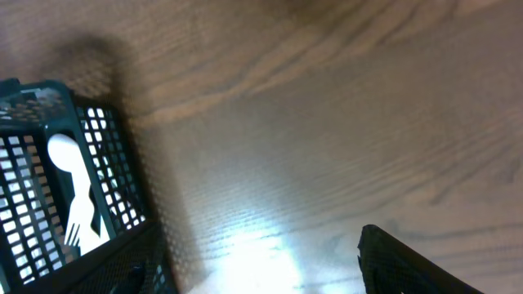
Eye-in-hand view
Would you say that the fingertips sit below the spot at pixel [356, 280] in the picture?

no

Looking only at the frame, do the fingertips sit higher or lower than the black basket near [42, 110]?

lower

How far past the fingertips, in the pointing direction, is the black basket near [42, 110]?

around 7.5 inches

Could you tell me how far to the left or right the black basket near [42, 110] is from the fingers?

left 8.9 inches

